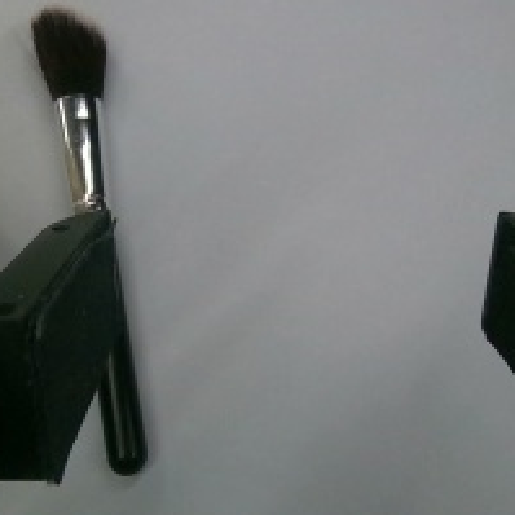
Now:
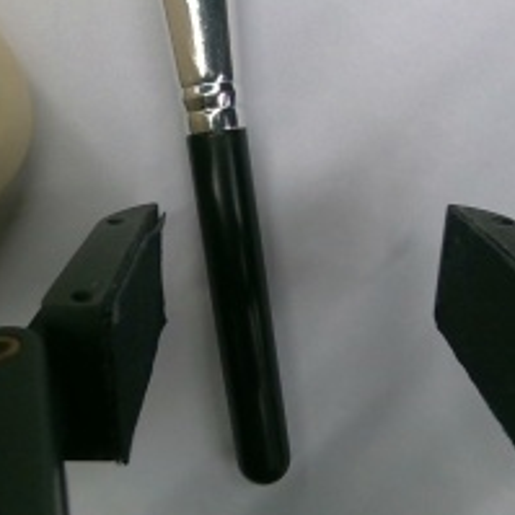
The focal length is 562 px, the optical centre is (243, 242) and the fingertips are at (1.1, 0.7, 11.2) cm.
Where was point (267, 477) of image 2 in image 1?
[128, 467]
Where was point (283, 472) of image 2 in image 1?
[144, 462]
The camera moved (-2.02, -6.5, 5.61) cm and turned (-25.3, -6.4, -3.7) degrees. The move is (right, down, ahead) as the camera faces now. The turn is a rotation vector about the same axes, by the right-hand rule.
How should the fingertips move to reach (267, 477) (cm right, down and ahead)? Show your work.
Match in image 1: (128, 467)
Lens distortion: small
Without the rotation = (128, 467) rotated by (25.3, 6.4, 3.7) degrees = (193, 201)
Parallax in y = 201 - 477 = -276 px
Pixels from centre = 201 - 242 = -41 px
Depth = (focal length * move down - pixels from centre * move ahead) / parallax = (562 * (-6.5) - (-41) * 5.61) / (-276) = (-3653 - (-230.01)) / (-276) = -3422.99 / (-276) = 12.4 cm
Right of the camera = (x - centre x) * depth / focal length = (267 - 243) * 12.4 / 562 = 0.5 cm
Down from the camera = (y - centre y) * depth / focal length = (477 - 242) * 12.4 / 562 = 5.2 cm
From the fingertips = (right, down, depth) - fingertips = (0.5, 5.2, 12.4) - (1.1, 0.7, 11.2) = (-0.6, 4.5, 1.2) cm
Between the fingers? no
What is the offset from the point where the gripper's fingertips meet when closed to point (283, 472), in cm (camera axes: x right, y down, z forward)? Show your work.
Match in image 1: (144, 462)
Lens distortion: small
Without the rotation = (144, 462) rotated by (25.3, 6.4, 3.7) degrees = (208, 198)
Parallax in y = 198 - 472 = -274 px
Pixels from centre = 198 - 242 = -44 px
Depth = (focal length * move down - pixels from centre * move ahead) / parallax = (562 * (-6.5) - (-44) * 5.61) / (-274) = (-3653 - (-246.84)) / (-274) = -3406.16 / (-274) = 12.4 cm
Right of the camera = (x - centre x) * depth / focal length = (283 - 243) * 12.4 / 562 = 0.9 cm
Down from the camera = (y - centre y) * depth / focal length = (472 - 242) * 12.4 / 562 = 5.1 cm
From the fingertips = (right, down, depth) - fingertips = (0.9, 5.1, 12.4) - (1.1, 0.7, 11.2) = (-0.2, 4.4, 1.2) cm
Between the fingers? no
